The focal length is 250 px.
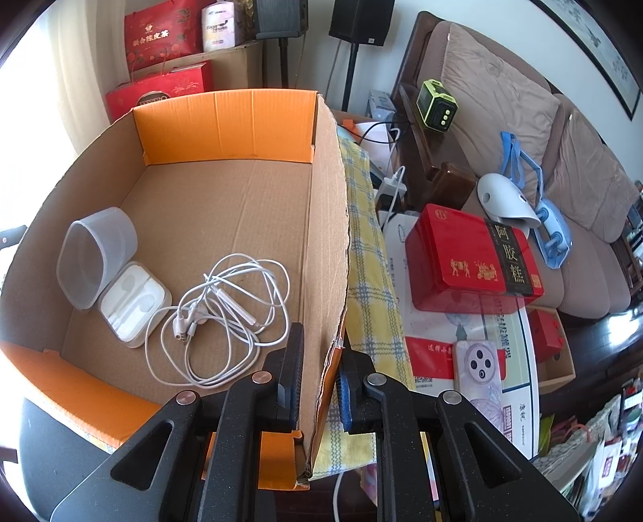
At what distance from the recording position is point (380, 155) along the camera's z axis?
60.7cm

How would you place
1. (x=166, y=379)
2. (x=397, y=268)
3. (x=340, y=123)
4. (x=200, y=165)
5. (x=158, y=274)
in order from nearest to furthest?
1. (x=166, y=379)
2. (x=158, y=274)
3. (x=200, y=165)
4. (x=397, y=268)
5. (x=340, y=123)

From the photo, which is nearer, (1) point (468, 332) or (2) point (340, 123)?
(1) point (468, 332)

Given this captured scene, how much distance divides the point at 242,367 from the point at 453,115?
55.9 centimetres

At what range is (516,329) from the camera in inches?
11.06

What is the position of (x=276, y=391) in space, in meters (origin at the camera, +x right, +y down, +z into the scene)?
(-0.013, 0.042, 0.074)

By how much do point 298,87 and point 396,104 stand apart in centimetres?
39.1

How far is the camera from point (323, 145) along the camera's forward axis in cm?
20.0

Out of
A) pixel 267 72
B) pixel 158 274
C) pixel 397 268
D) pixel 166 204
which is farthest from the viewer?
pixel 267 72

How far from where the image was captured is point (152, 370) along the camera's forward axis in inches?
5.69

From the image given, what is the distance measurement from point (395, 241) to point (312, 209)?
6.56 inches

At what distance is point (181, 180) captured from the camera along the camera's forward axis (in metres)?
0.251

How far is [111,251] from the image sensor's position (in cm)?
14.2

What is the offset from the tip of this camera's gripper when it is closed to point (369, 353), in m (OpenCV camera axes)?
(0.039, 0.028, 0.044)

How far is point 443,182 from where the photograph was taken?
362 millimetres

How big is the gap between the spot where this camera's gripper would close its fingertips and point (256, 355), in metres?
0.058

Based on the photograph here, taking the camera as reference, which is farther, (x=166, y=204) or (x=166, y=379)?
(x=166, y=204)

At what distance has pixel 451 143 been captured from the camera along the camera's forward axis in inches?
16.30

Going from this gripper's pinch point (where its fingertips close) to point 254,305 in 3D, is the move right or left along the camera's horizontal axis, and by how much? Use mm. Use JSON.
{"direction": "left", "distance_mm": 47}

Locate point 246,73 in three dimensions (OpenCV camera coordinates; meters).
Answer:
(-0.187, -0.528, 0.506)

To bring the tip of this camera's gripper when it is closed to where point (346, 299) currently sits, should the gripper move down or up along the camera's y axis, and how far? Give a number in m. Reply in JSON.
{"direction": "up", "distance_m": 0.024}

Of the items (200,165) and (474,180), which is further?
(474,180)

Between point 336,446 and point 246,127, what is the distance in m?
0.309

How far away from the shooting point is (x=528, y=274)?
244 millimetres

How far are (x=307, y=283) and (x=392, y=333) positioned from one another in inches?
3.15

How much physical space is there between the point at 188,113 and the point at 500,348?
0.503 m

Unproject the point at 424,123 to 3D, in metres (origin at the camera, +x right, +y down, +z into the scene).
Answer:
(0.240, -0.314, 0.437)
